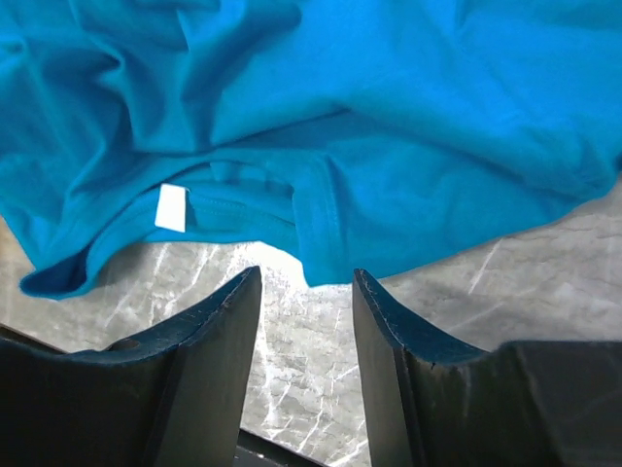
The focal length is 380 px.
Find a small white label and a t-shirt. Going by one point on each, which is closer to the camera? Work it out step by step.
Small white label: at (171, 204), depth ≈ 21.5 cm
T-shirt: at (383, 136), depth ≈ 16.4 cm
Compare the depths: 16.4 < 21.5
Closer to the camera: t-shirt
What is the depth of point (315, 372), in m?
0.217
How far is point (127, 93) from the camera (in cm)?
20.0
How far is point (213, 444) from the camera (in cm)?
8.7
